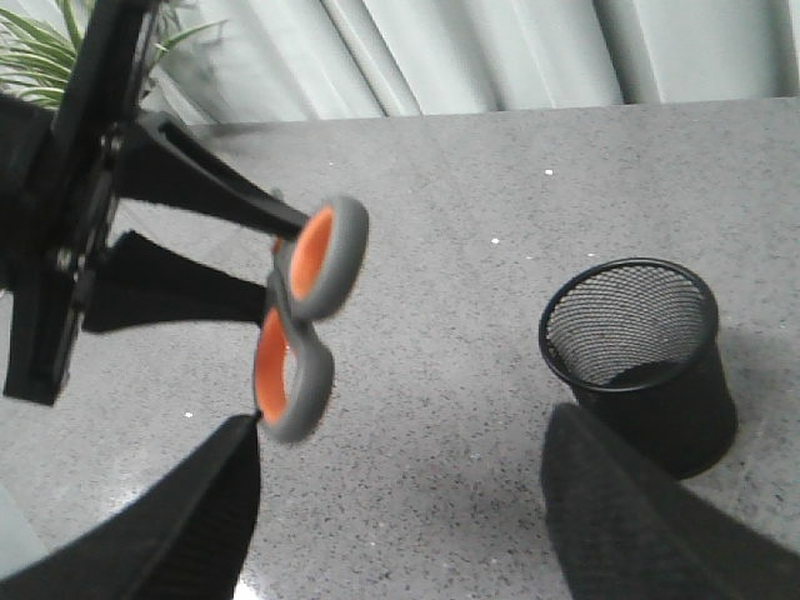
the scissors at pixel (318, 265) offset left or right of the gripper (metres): left: 0.026
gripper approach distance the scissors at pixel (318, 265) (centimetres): 7.6
